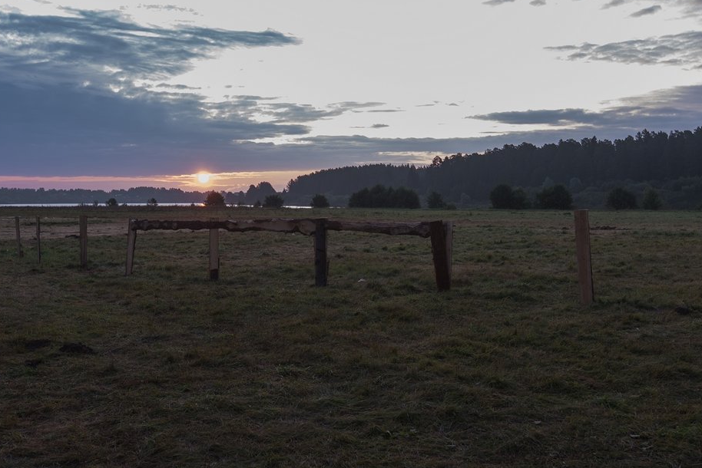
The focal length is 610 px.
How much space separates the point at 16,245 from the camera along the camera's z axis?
2565 cm

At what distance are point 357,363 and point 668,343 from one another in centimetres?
394

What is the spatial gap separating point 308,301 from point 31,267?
404 inches

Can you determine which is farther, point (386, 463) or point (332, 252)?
point (332, 252)

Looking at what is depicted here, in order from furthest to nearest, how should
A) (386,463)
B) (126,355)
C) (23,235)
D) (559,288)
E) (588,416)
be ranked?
(23,235) > (559,288) > (126,355) > (588,416) > (386,463)

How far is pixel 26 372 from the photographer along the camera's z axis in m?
6.60

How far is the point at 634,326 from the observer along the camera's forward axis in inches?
353

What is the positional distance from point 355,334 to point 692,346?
416 centimetres

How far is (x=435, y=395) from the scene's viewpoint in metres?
5.90

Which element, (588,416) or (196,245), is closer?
(588,416)

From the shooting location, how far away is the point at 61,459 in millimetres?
4333

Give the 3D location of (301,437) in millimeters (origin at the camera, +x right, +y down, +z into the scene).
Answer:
(-394, 1608, 4813)

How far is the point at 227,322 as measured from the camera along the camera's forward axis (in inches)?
373

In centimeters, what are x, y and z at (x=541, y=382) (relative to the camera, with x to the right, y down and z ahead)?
(190, 149, 627)

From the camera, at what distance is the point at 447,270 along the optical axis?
12192 millimetres

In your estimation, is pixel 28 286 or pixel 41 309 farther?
pixel 28 286

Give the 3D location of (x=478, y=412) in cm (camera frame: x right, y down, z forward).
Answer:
(110, 156, 541)

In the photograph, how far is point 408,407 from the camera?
5482 millimetres

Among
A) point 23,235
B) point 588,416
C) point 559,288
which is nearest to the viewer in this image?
point 588,416

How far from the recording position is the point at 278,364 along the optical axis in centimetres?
705

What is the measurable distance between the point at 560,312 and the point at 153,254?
1460 centimetres

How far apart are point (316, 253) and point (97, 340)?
561cm

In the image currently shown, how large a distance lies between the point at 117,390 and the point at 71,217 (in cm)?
6308
